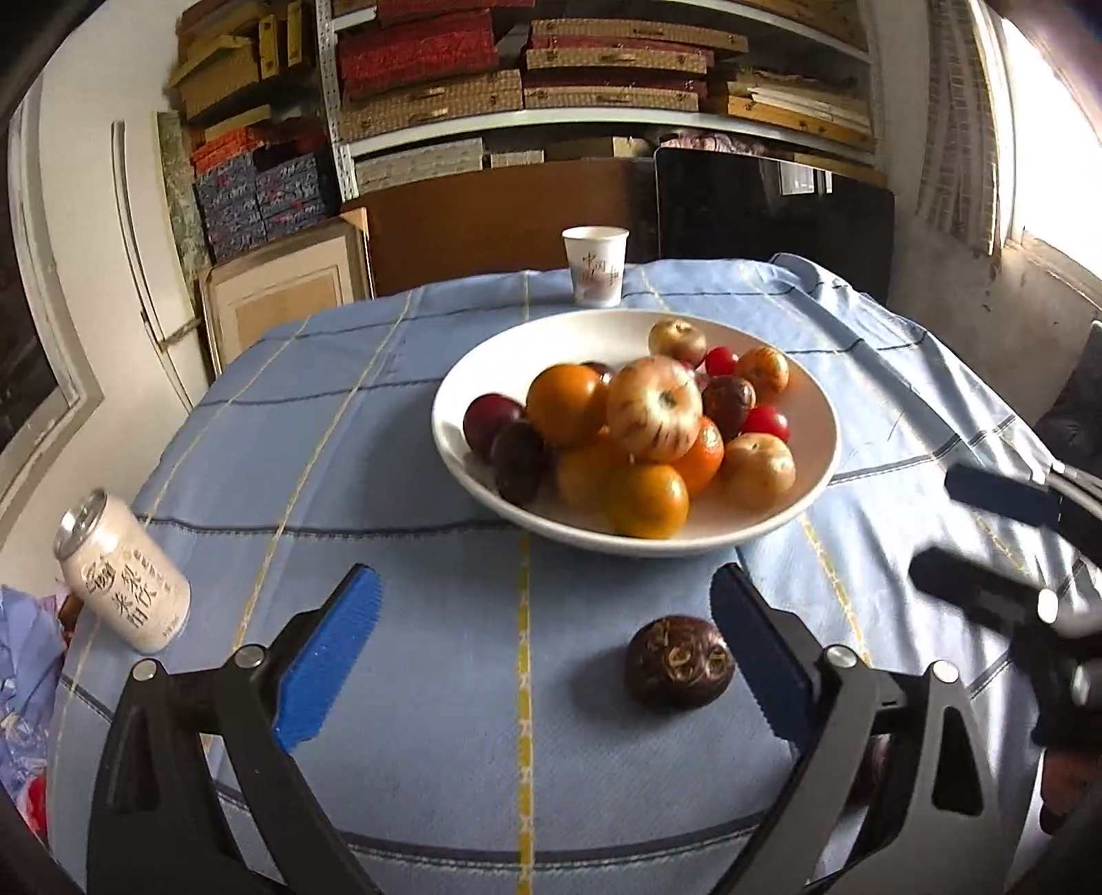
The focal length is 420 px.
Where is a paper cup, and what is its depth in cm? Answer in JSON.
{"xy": [594, 250], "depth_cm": 40.6}
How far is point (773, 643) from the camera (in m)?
0.075
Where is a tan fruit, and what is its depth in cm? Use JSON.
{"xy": [759, 467], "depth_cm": 18.6}
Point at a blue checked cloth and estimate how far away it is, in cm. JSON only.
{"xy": [304, 467], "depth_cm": 27.6}
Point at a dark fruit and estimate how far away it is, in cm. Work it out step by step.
Location: (487, 414)
Endpoints: (468, 445), (506, 397)
Apparent size = √((506 - 468)² + (445 - 397)²) = 61 px
True size ≈ 3.3 cm
Distance = focal length · true size / apparent size = 420 · 3.3 / 61 = 22.7 cm
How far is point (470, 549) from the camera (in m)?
0.214
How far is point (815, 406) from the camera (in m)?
0.233
